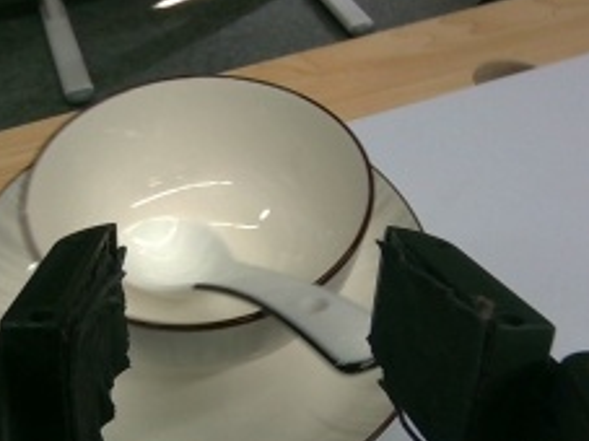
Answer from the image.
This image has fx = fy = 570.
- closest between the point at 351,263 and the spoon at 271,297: the spoon at 271,297
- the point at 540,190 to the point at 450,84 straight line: 11 cm
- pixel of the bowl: 198,185
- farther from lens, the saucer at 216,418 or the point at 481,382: the saucer at 216,418
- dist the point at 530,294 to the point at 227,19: 149 cm
